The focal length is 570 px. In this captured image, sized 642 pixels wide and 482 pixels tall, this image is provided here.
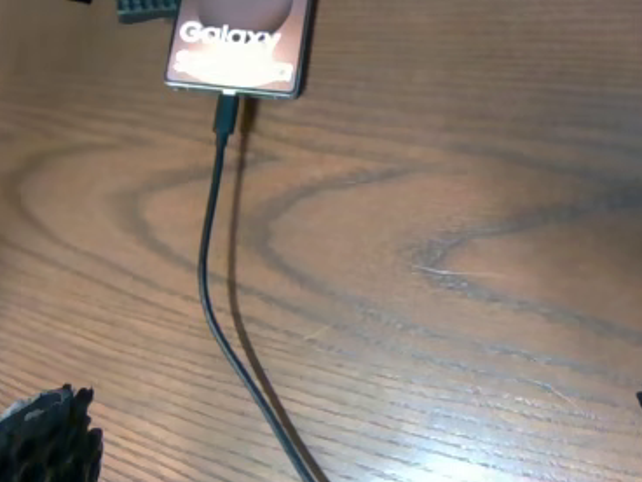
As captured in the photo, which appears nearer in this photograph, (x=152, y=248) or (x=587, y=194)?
(x=587, y=194)

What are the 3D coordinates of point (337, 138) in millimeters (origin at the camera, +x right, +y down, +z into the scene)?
(9, -55, 304)

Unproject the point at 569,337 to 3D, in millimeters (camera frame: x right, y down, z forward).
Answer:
(107, 41, 238)

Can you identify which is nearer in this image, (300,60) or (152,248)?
(300,60)

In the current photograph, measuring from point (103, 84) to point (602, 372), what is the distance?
34.7 cm

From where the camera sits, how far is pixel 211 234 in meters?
0.325

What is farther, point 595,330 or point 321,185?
point 321,185

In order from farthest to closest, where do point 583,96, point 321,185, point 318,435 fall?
point 321,185 → point 318,435 → point 583,96

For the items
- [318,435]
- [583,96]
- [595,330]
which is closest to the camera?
[595,330]

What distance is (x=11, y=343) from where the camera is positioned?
374 mm

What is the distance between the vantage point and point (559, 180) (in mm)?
253

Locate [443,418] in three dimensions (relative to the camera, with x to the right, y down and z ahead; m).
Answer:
(0.055, 0.079, 0.253)

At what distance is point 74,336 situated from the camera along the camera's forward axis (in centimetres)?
35.4

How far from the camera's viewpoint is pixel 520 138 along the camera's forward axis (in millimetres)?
263

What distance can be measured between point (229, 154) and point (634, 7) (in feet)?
0.734

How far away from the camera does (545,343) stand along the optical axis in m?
0.242

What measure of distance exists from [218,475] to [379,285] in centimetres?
12.7

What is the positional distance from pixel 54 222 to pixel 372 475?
0.259m

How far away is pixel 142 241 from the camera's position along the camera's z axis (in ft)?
1.132

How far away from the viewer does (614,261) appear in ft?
0.775

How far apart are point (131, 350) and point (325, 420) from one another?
0.127 meters

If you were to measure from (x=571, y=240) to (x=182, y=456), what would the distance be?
0.224 meters

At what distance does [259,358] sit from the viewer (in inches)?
11.74
